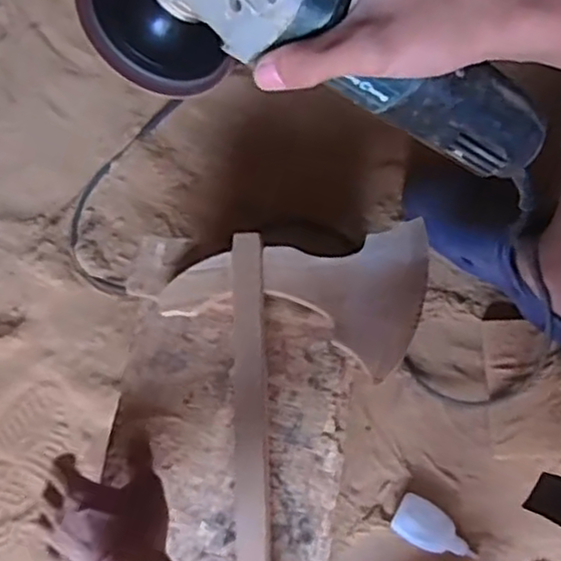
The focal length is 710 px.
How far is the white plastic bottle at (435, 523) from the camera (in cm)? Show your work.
Edge pixels: (397, 507), (472, 557)
Physical span ≈ 9.5 cm
Span in pixels = √((472 - 397)² + (557 - 507)²) = 90 px
Distance from the camera = focal length · physical span / span in pixels = 710 · 9.5 / 90 = 74.9 cm
